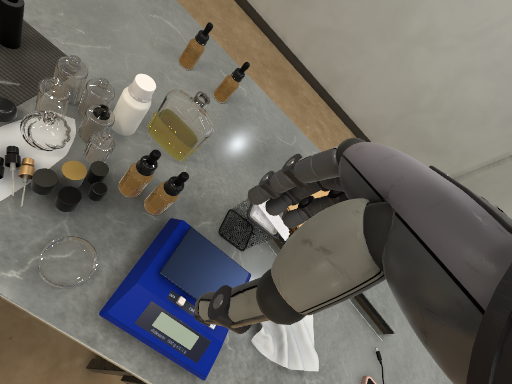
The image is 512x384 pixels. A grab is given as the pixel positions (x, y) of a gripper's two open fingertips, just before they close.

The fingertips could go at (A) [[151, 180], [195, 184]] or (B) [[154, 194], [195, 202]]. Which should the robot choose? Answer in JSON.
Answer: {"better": "A", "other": "slips"}

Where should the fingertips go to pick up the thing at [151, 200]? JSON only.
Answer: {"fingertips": [[167, 175], [180, 197]]}

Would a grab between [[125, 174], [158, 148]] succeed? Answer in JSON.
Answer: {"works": true}

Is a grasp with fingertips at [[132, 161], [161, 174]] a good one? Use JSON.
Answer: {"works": true}

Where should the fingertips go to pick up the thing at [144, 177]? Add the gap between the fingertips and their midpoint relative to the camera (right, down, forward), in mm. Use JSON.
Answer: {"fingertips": [[132, 153], [163, 176]], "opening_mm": 49, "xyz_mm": [-145, -37, 394]}

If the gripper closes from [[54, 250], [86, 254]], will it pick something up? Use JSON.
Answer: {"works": false, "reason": "too_narrow"}

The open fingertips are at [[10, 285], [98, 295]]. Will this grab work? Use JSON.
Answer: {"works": false, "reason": "slips"}

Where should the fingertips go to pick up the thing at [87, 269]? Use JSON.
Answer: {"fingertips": [[33, 246], [100, 279]]}

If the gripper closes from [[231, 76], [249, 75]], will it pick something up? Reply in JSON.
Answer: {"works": true}

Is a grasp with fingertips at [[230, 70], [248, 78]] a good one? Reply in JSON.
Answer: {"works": true}

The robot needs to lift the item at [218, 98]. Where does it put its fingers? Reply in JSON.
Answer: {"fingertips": [[232, 69], [246, 78]]}

